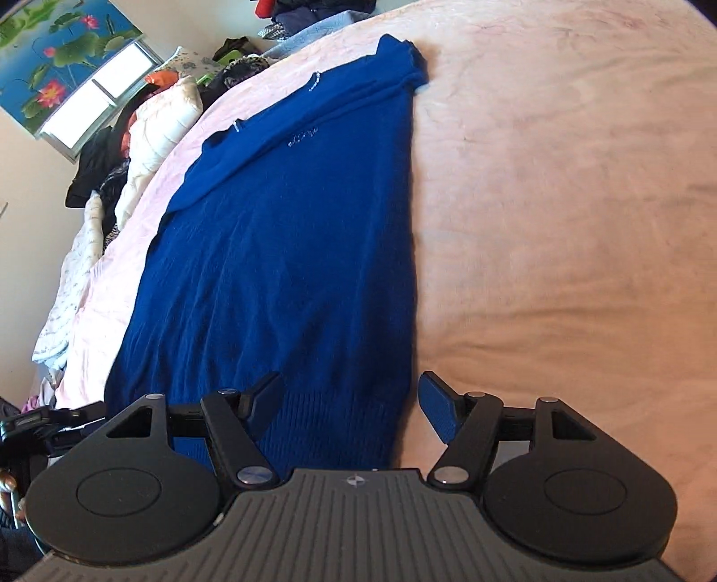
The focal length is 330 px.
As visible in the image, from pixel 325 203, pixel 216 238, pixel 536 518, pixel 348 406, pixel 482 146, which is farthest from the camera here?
pixel 216 238

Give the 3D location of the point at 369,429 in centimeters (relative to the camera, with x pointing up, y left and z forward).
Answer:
(-7.0, -0.7, 17.1)

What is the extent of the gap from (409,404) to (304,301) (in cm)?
11.1

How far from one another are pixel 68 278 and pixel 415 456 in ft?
4.477

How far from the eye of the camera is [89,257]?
0.814 meters

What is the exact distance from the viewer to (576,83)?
20.9 cm

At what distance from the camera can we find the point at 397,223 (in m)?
0.231

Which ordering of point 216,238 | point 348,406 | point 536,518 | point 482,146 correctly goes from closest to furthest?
point 536,518, point 348,406, point 482,146, point 216,238

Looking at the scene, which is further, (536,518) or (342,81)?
(342,81)

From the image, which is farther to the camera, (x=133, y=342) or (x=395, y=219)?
(x=133, y=342)

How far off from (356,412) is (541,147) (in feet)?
0.737

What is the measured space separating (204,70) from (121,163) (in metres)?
1.502

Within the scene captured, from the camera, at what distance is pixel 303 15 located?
4.074 feet

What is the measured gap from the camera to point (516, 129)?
0.221 meters

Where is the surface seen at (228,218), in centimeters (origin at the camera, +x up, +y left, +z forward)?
(9.9, 15.3, 37.5)

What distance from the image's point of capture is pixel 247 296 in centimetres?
28.2

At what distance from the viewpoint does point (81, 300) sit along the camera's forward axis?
699 mm

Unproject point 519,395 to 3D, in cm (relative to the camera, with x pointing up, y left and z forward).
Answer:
(-4.7, -8.1, 14.5)

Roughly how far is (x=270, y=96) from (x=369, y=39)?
0.746 ft

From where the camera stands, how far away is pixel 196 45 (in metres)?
2.007

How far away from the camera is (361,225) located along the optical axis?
0.827ft

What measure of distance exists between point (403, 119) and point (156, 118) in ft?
2.977

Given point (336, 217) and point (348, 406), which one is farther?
point (336, 217)
